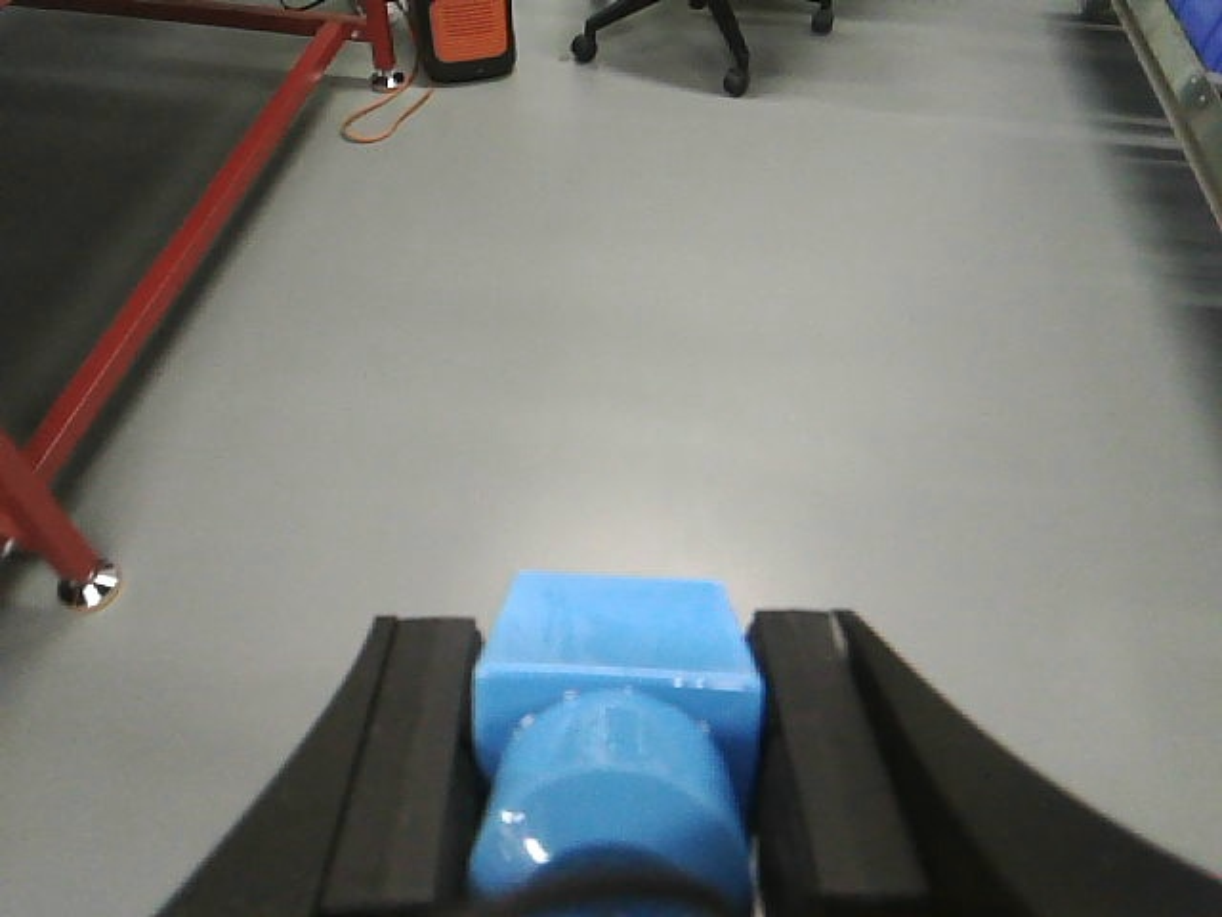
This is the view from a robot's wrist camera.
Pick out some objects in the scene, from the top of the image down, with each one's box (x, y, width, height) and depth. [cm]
- orange and black device: [409, 0, 107, 82], 210.1 cm
- red metal frame: [0, 0, 395, 581], 115.0 cm
- metal shelf: [1113, 0, 109, 225], 163.1 cm

